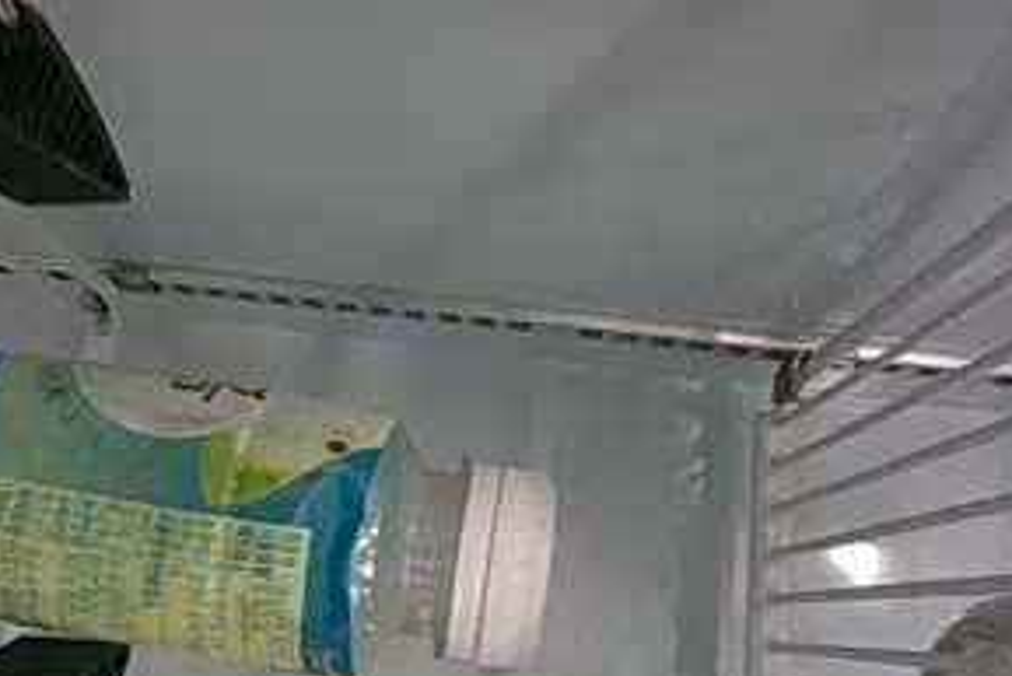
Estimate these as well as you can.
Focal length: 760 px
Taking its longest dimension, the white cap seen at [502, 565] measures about 37 mm.
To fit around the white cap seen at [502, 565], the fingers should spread 17 mm.
